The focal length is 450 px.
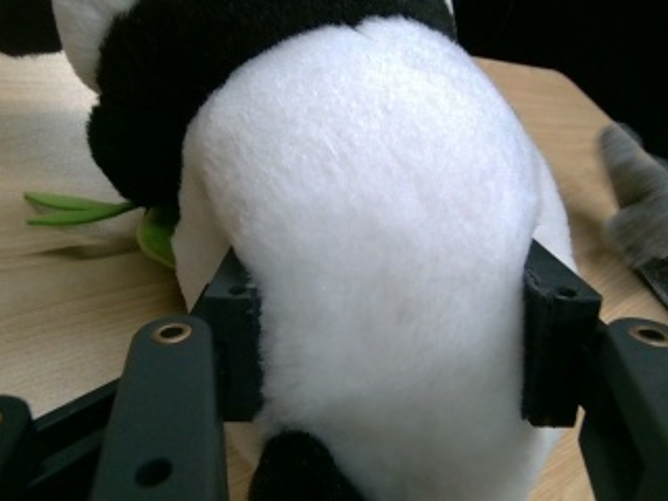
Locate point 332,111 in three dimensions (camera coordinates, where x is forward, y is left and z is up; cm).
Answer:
(8.1, 0.0, 2.5)

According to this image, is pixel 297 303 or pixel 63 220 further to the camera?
pixel 63 220

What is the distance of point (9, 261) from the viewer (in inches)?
5.87

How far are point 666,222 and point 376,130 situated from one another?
32.4 centimetres

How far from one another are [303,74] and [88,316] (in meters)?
0.115

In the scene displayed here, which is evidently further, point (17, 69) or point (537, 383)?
point (17, 69)

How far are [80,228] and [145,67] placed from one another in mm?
83

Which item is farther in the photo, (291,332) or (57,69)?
(57,69)

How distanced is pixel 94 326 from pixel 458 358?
0.123m

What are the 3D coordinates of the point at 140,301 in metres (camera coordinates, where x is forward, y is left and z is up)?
(0.161, 0.069, -0.018)

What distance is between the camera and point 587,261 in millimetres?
327

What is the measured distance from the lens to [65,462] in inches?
2.44

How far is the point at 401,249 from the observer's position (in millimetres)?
79

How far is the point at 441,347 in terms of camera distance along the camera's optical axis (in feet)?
0.255

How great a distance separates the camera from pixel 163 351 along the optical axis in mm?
66

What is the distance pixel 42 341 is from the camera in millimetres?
140

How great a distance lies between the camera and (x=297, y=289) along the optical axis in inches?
3.12

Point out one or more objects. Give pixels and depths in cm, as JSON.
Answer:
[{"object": "cloth", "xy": [658, 209], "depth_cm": 32.0}]
